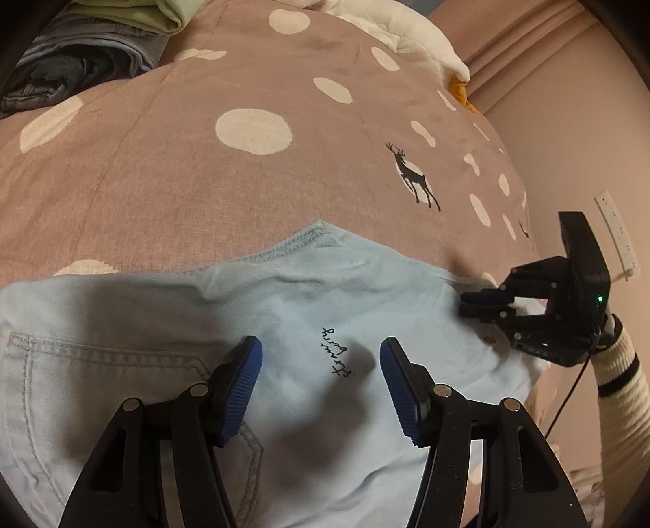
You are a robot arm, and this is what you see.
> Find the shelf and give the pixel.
shelf not found
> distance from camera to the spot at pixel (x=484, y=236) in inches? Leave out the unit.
13.6
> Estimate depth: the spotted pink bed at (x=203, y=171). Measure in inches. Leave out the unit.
5.5
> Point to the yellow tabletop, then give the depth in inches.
not in the image
